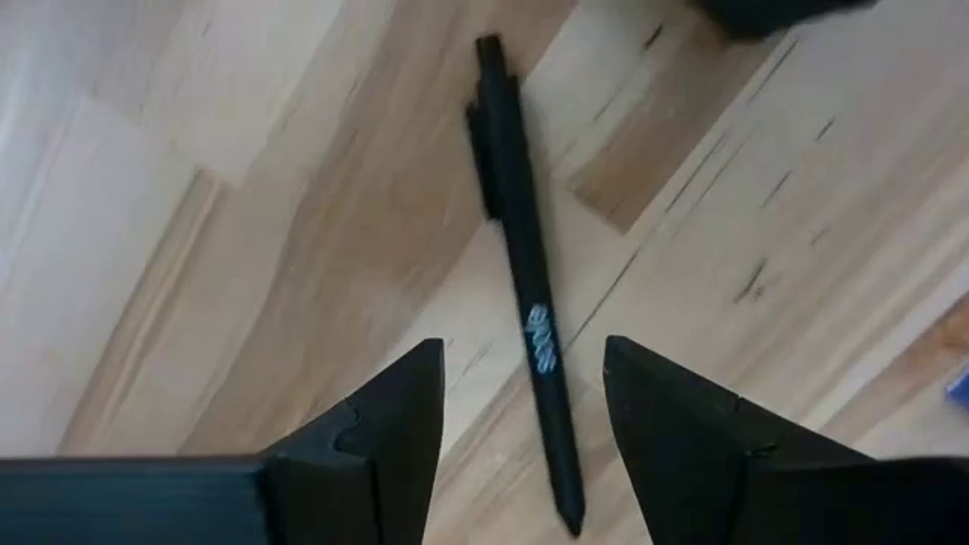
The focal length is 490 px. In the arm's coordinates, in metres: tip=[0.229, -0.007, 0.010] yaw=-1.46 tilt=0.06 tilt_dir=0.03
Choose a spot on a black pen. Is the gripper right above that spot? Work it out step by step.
Black pen: pixel (527, 295)
Going straight down, the gripper lands at: (526, 325)
Error right in the picture ~ 0.000 m
Error up in the picture ~ 0.008 m
Picture right, in the arm's axes = (cos(yaw), sin(yaw)) = (cos(-1.46), sin(-1.46)) = (0.111, -0.994)
Picture up, in the arm's axes = (-sin(yaw), cos(yaw)) = (0.994, 0.111)
Move = error right * picture right + error up * picture up = 0.000 * (0.111, -0.994) + 0.008 * (0.994, 0.111) = (0.008, 0.001) m
Goal = tip + move = (0.229, -0.007) + (0.008, 0.001) = (0.237, -0.006) m
Distance to move = sqrt(0.008**2 + 0.001**2) = 0.008 m
Lined up (within 0.02 m)? 0.008 < 0.02, so yes
